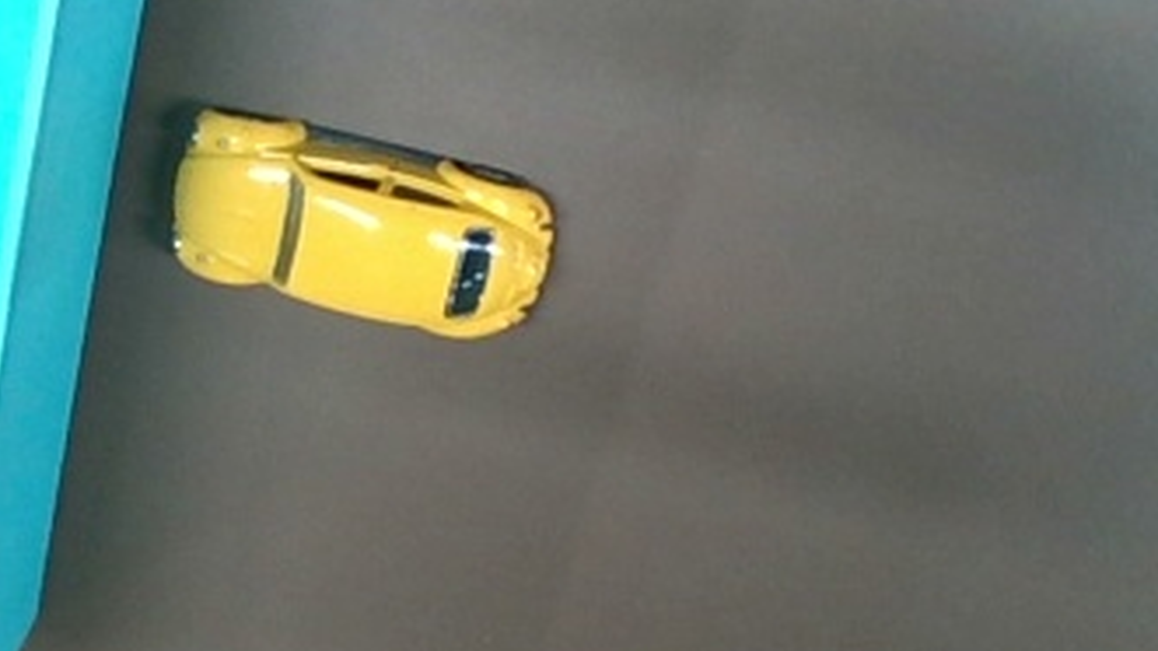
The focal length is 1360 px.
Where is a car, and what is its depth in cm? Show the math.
Location: (362, 229)
Edges: (171, 183), (549, 272)
Apparent size = √((549 - 171)² + (272 - 183)²) = 388 px
Actual size ≈ 10.8 cm
Distance = focal length · actual size / apparent size = 1360 · 10.8 / 388 = 37.9 cm
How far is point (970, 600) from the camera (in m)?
0.420
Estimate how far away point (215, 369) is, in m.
0.414
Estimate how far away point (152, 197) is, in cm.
39.8
